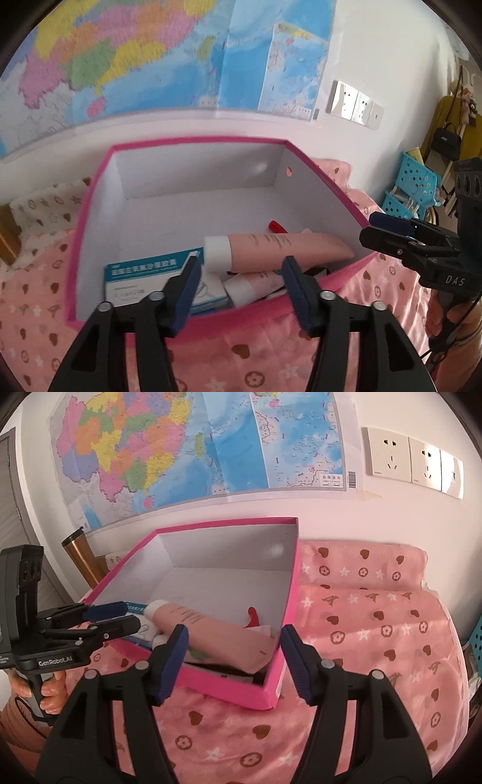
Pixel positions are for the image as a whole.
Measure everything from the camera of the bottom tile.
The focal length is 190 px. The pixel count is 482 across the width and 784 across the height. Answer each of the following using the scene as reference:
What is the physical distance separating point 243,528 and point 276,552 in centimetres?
6.9

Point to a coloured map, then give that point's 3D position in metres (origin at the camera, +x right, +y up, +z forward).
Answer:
[181, 452], at (-0.098, 0.240, 0.273)

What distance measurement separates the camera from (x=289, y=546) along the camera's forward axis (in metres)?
0.292

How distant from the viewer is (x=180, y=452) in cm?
27.3

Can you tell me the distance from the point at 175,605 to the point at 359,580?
0.315m

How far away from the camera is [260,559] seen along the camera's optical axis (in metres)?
0.331

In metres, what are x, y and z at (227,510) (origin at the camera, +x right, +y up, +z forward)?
(-0.013, 0.134, 0.331)

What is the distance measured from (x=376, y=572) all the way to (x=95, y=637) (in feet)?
1.371

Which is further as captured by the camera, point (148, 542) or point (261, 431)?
point (148, 542)

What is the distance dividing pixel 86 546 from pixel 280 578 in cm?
52.9

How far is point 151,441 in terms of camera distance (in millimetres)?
266

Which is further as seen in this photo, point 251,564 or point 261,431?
point 251,564

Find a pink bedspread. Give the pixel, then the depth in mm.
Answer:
(377, 633), 191 mm

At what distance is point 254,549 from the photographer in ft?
1.053

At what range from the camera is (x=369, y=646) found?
0.184 metres

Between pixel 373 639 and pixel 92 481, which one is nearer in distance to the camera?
pixel 373 639

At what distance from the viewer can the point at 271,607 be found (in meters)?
0.280

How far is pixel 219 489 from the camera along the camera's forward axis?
30.6 cm

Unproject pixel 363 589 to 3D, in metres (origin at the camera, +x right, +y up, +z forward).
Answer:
(0.222, -0.013, 0.266)

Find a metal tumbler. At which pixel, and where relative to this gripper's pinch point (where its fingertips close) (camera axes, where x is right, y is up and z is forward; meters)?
[80, 555], offset (-0.444, 0.114, 0.265)
